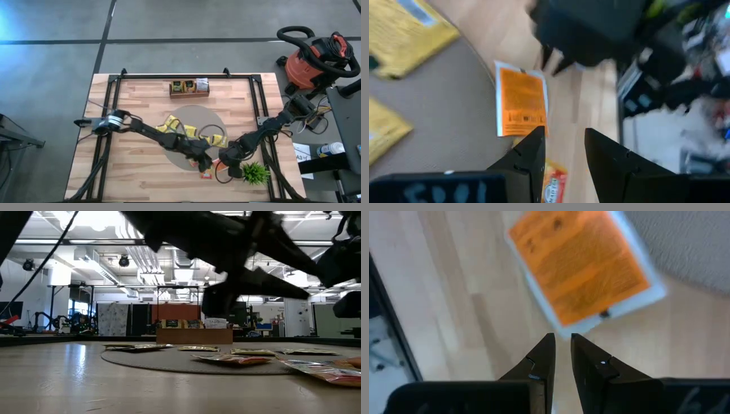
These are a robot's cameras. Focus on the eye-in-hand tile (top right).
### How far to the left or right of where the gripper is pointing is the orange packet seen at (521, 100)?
Left 42 millimeters

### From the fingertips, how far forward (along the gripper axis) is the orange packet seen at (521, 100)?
87 millimeters

